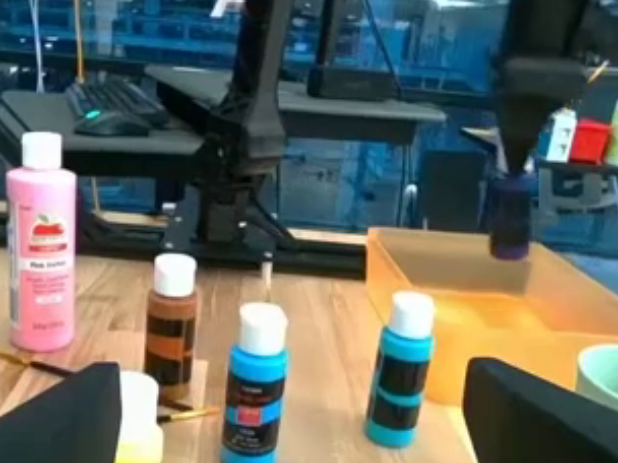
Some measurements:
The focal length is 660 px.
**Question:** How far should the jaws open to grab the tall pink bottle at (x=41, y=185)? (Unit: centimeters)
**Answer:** 4.6 cm

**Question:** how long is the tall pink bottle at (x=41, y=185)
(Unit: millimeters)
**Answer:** 163 mm

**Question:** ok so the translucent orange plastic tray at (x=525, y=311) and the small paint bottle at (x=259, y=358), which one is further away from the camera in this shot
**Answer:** the translucent orange plastic tray

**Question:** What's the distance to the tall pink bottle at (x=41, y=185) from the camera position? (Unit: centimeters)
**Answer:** 46.7 cm

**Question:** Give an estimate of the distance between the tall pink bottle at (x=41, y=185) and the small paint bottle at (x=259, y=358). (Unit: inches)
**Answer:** 8.4 in

